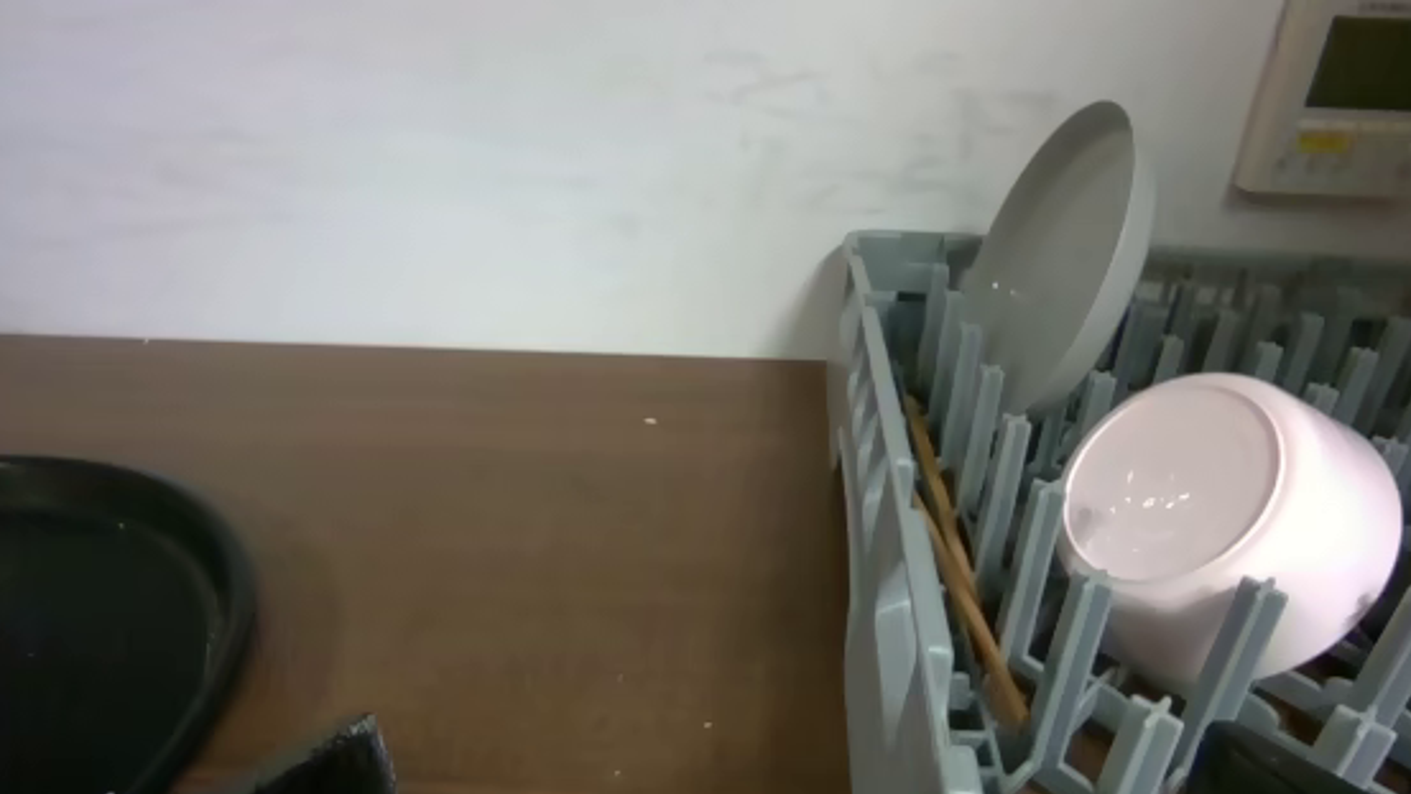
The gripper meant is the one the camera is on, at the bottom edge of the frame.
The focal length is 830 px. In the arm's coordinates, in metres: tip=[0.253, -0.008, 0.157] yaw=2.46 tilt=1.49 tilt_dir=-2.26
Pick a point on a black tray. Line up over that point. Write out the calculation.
Black tray: pixel (113, 601)
Spot straight below the gripper: below the picture
Error right in the picture ≈ -0.283 m
Error up in the picture ≈ 0.211 m
Picture right, in the arm's axes = (cos(yaw), sin(yaw)) = (cos(2.46), sin(2.46)) = (-0.777, 0.630)
Picture up, in the arm's axes = (-sin(yaw), cos(yaw)) = (-0.630, -0.777)
Move = error right · picture right + error up · picture up = -0.283 · (-0.777, 0.630) + 0.211 · (-0.630, -0.777) = (0.087, -0.342) m
Goal = tip + move = (0.253, -0.008) + (0.087, -0.342) = (0.340, -0.350) m
Length of the move = √(0.087² + (-0.342)²) = 0.353 m
Lined up before moving (within 0.02 m)? 0.353 ≥ 0.02, so no
